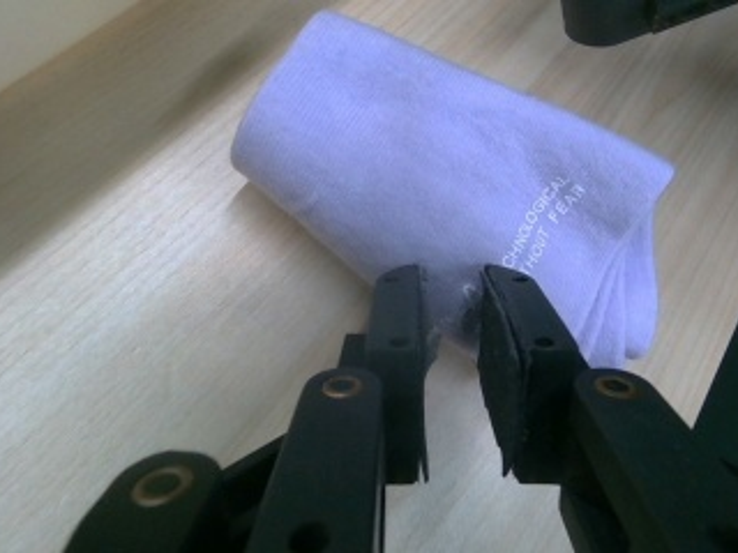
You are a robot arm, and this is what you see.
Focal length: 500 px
What's the distance from my viewpoint to pixel (469, 28)?
a. 7.6 cm b. 15.0 cm
Answer:
b.
How far back from the lens is pixel (404, 524)?
a. 11.5 cm b. 18.3 cm
Answer:
a.
Say whether pixel (194, 408) sits closer to the lens than pixel (531, 282) does.
a. No b. Yes
Answer:
a.
Give the depth of pixel (17, 478) relative to the camera.
a. 9.6 cm b. 23.3 cm c. 15.0 cm d. 36.4 cm
Answer:
a.
quick check: pixel (157, 434) or pixel (729, 116) closer to cam?
a. pixel (729, 116) b. pixel (157, 434)
Answer:
b.
Length of the straight line joining pixel (469, 28) and pixel (404, 524)?
a. 13.9 cm b. 7.4 cm c. 3.9 cm d. 2.1 cm
Answer:
a.
What's the as-the-crow-flies distance from pixel (531, 282) to pixel (157, 434)?
a. 8.0 cm b. 15.2 cm c. 4.2 cm
Answer:
a.
